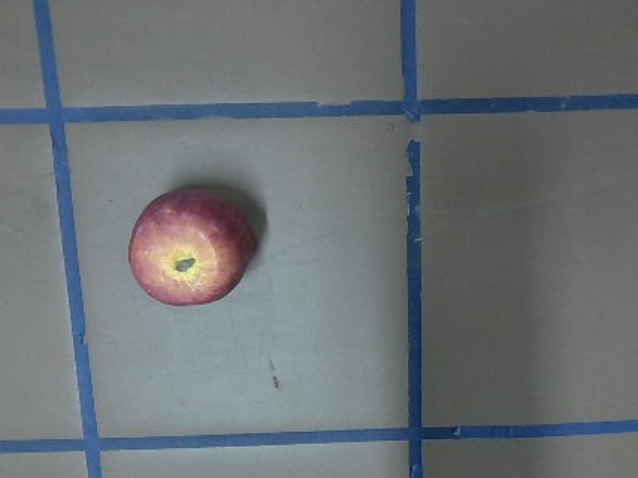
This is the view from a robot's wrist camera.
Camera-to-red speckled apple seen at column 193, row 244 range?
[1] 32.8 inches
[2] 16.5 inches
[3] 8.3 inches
2

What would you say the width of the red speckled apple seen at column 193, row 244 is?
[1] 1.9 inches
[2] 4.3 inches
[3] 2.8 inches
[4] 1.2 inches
3

